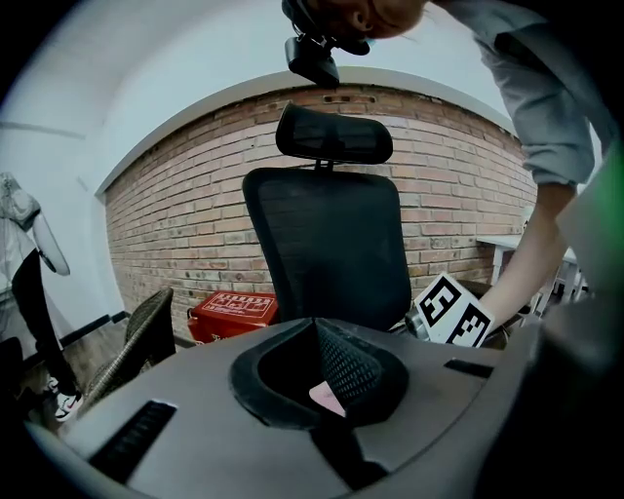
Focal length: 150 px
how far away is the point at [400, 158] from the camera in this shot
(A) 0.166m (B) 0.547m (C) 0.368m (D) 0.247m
(B) 0.547m
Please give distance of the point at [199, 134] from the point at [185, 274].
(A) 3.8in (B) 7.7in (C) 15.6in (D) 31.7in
(D) 31.7in
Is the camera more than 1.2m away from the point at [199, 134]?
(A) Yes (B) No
(B) No
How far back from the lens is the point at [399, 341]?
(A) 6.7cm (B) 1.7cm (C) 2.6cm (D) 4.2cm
(A) 6.7cm
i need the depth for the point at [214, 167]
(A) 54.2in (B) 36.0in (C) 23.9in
(C) 23.9in
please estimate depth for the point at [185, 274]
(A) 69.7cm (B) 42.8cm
(A) 69.7cm
